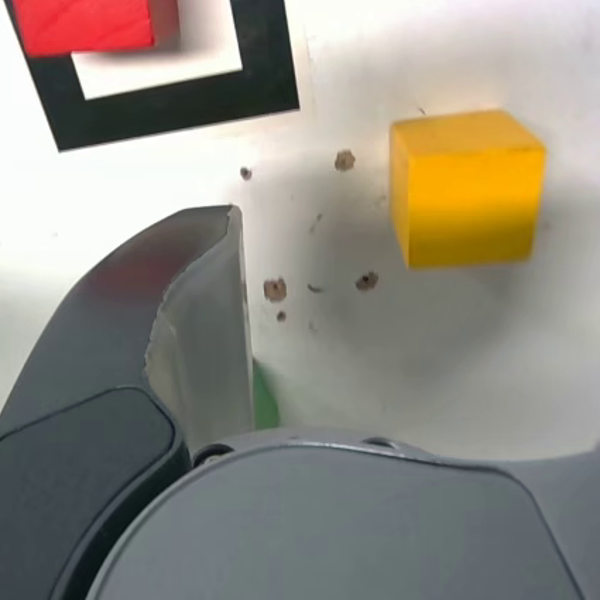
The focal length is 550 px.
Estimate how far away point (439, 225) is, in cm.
17.6
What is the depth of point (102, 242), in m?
0.241
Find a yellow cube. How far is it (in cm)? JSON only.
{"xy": [466, 172], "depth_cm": 16.6}
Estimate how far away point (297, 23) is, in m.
0.189
